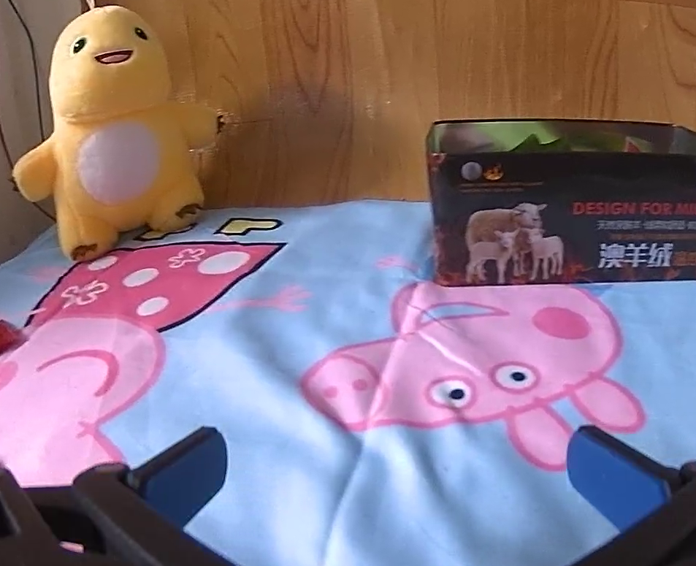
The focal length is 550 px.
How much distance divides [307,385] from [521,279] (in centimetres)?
14.7

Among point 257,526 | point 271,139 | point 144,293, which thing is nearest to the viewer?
point 257,526

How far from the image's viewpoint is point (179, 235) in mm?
466

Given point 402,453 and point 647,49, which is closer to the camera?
point 402,453

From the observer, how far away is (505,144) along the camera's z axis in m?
0.40

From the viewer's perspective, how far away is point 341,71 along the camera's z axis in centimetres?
51.2

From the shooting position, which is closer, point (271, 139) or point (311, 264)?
point (311, 264)

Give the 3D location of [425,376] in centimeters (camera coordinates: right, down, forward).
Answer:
(3.6, 4.4, 25.0)

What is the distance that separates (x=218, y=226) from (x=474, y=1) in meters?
0.31

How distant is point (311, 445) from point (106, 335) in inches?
6.96

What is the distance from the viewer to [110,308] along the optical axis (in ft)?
1.17

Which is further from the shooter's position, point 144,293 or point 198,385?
point 144,293

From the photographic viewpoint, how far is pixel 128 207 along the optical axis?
45.0 cm

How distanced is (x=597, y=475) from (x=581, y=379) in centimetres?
12.7

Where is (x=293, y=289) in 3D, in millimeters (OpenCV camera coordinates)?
(-35, 4, 345)

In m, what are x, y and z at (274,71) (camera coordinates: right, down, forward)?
(-0.078, -0.216, 0.527)

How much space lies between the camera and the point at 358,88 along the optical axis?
515 millimetres

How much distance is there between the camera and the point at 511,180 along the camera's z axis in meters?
0.29

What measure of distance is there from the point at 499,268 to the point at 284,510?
19.3 centimetres

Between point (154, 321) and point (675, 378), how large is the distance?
29.8cm

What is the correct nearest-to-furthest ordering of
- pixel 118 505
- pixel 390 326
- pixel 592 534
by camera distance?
pixel 118 505 → pixel 592 534 → pixel 390 326

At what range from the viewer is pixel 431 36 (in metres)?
0.47

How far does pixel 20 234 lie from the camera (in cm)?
63.5
